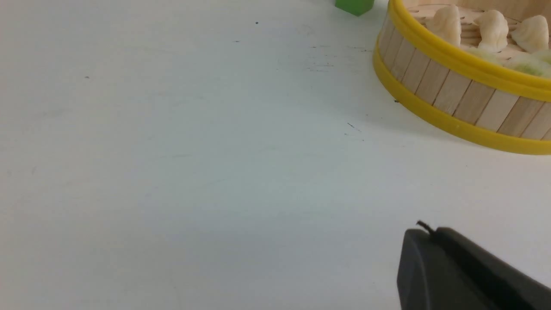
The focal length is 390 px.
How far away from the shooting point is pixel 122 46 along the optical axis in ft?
1.221

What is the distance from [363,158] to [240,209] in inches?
4.25

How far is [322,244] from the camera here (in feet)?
0.795

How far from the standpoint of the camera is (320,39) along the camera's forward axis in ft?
1.398

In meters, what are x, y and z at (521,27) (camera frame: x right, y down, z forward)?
(0.259, -0.140, 0.414)

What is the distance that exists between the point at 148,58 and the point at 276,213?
0.206 m

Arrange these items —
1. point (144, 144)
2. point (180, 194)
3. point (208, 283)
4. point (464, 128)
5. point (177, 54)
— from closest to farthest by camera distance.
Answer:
1. point (208, 283)
2. point (180, 194)
3. point (144, 144)
4. point (464, 128)
5. point (177, 54)

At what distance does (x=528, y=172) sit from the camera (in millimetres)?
314

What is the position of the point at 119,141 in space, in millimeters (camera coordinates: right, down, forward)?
(-115, -14, 285)

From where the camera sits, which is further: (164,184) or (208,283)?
(164,184)

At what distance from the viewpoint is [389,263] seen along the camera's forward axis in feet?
0.783

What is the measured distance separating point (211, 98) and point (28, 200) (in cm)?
15.5

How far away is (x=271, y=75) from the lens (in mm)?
367

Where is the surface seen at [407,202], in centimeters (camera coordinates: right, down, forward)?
(9.2, 3.0, 27.6)

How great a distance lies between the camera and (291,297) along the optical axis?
21.6cm

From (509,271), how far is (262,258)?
158 mm

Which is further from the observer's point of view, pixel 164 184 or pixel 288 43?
pixel 288 43

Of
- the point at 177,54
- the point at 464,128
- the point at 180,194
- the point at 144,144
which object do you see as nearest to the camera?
the point at 180,194

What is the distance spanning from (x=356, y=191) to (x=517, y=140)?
15.2 cm

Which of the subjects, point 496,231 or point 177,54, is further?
point 177,54

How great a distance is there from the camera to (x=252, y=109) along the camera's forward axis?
0.328 m

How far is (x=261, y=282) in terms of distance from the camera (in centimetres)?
22.0

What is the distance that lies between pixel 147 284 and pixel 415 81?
0.874 feet
